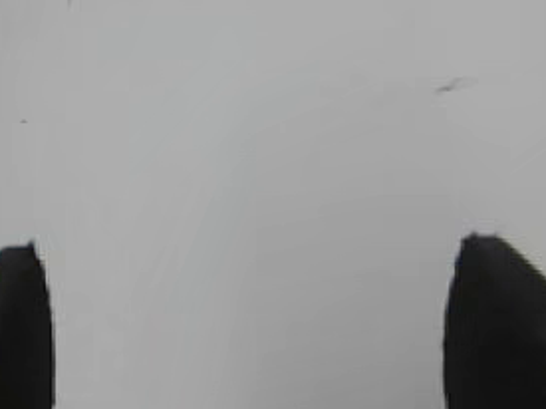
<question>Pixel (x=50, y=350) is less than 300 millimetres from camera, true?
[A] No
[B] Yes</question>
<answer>B</answer>
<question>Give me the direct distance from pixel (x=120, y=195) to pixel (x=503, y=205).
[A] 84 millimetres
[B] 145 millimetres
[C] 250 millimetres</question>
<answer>B</answer>
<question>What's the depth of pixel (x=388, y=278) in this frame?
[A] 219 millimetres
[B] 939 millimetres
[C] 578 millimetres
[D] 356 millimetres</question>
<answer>D</answer>
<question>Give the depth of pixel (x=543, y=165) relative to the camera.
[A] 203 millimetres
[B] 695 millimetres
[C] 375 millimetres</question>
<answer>C</answer>
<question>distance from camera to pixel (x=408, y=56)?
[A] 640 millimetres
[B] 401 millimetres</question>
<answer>B</answer>
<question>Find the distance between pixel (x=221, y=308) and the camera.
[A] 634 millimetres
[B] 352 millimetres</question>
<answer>B</answer>
